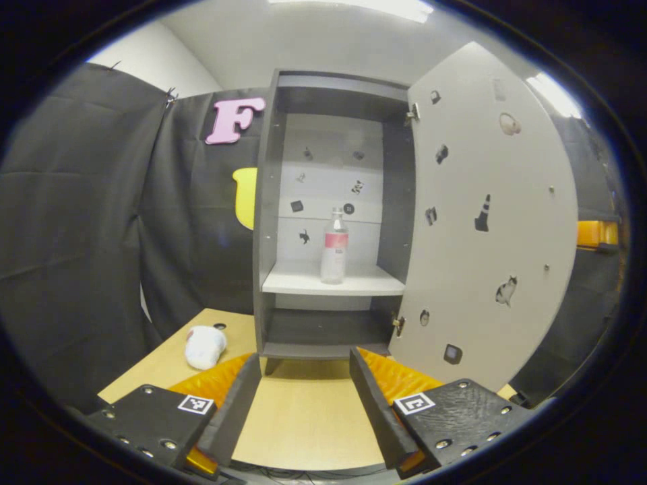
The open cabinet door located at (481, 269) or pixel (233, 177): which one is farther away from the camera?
Pixel (233, 177).

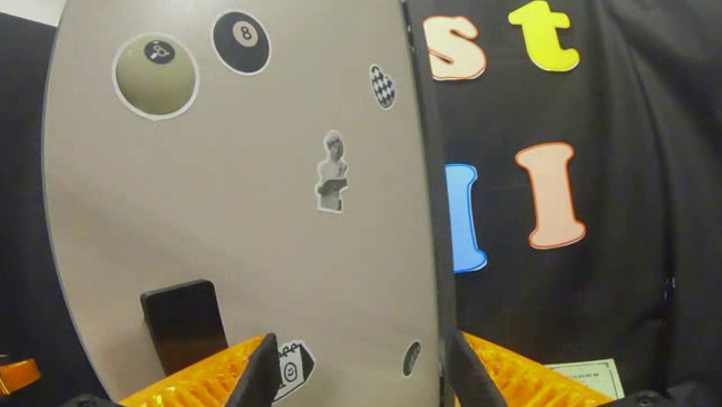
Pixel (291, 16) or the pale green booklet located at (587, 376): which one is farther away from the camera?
The pale green booklet located at (587, 376).

